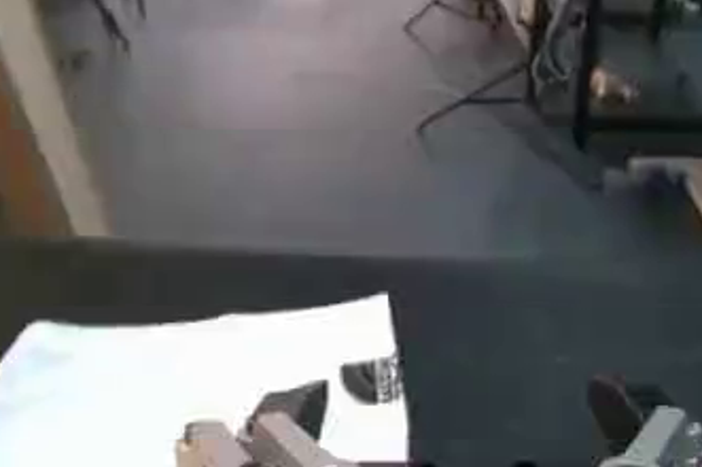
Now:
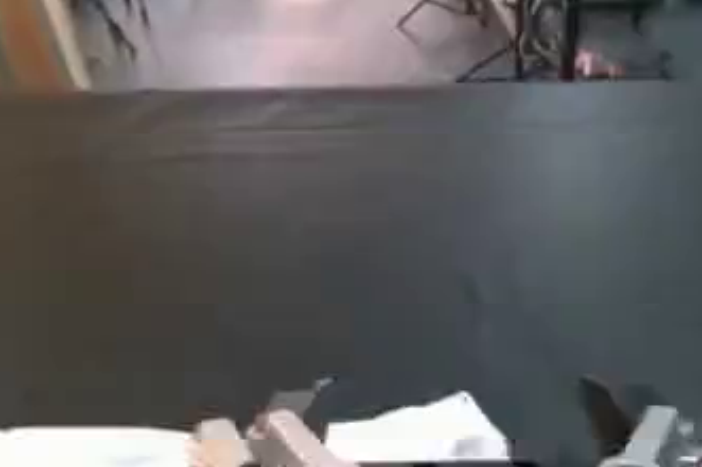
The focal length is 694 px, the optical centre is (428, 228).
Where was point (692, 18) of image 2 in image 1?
out of view
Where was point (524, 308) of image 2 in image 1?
out of view
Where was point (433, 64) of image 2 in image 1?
[442, 73]
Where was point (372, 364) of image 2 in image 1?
out of view
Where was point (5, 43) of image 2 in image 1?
out of view
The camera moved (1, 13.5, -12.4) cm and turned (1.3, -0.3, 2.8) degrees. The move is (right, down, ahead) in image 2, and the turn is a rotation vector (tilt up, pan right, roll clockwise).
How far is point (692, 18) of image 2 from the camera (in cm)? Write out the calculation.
In image 1: out of view, so can't triangulate
Depth ≈ 336.1 cm
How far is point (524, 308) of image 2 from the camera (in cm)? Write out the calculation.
In image 1: out of view, so can't triangulate
Depth ≈ 29.1 cm
